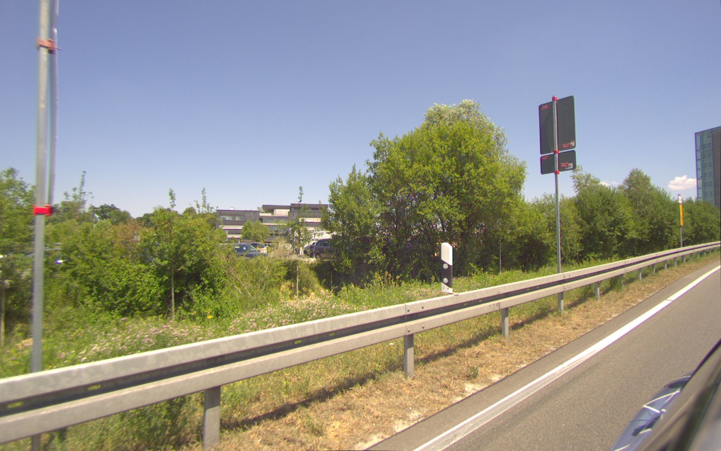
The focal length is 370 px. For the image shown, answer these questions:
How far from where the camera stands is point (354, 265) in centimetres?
2021

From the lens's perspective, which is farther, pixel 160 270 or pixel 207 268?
pixel 207 268

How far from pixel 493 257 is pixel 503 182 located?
28.4 ft

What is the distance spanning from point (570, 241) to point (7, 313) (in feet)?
125

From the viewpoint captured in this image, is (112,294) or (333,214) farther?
(333,214)

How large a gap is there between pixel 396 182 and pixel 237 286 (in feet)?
29.6

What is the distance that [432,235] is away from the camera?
21.6m

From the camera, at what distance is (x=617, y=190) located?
36.1m

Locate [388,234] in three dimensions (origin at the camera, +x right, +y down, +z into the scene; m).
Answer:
(1.76, 0.70, 19.92)

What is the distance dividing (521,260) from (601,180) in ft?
58.2

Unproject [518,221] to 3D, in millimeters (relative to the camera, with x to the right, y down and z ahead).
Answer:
(10657, 15, 24485)

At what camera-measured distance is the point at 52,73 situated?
6.67 feet

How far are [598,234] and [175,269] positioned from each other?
37.2 meters

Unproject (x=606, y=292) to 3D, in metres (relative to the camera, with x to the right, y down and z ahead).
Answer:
(5.75, 1.57, 8.56)

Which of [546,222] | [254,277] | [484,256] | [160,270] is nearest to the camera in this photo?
[160,270]

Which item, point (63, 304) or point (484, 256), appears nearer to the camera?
point (63, 304)

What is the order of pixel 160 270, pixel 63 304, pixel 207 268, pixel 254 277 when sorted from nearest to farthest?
1. pixel 63 304
2. pixel 160 270
3. pixel 207 268
4. pixel 254 277

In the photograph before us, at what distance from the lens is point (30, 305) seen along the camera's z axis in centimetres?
1104

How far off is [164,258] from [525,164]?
67.2 feet

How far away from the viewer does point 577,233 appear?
35.1 m

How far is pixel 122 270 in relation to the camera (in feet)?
38.9

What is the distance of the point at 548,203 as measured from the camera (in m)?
30.3

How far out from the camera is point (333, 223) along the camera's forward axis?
17.5 meters
